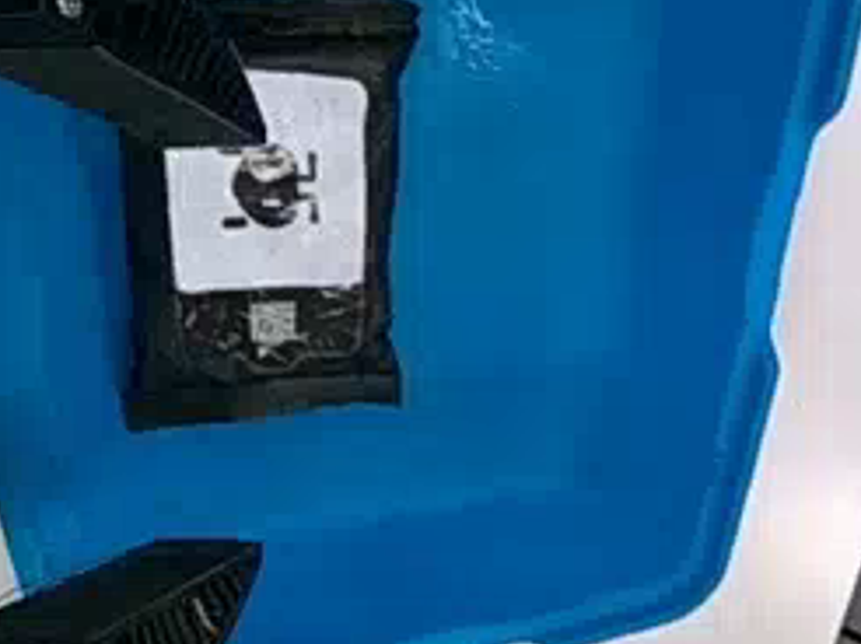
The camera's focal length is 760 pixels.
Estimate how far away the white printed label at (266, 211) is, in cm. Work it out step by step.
Physical size ≈ 6.5 cm
Endpoints: (266, 71), (266, 288)
Apparent size = 288 − 71 = 217 px
Depth = focal length × physical size / apparent size = 760 × 6.5 / 217 = 22.8 cm
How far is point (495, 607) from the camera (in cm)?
29.3
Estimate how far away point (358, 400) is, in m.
0.26
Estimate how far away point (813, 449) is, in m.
0.42
